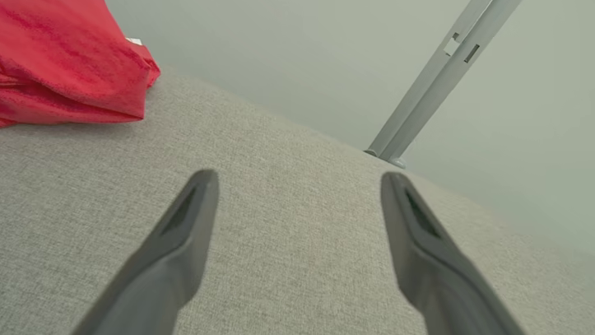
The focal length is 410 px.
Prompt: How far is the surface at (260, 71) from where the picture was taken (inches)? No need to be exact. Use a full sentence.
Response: Looking through the camera, the surface at (260, 71) is about 28 inches away.

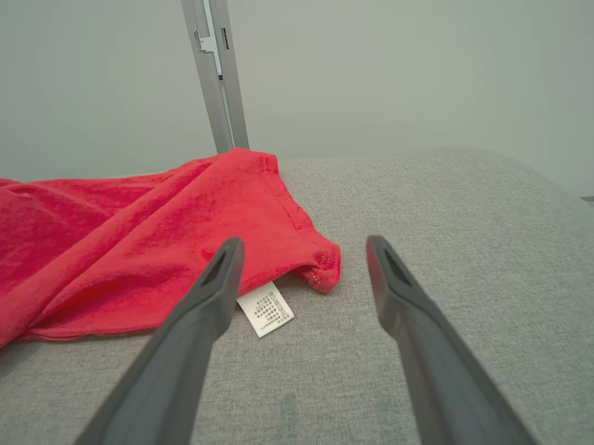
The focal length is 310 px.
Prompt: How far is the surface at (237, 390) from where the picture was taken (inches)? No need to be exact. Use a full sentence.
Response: Looking through the camera, the surface at (237, 390) is about 6 inches away.

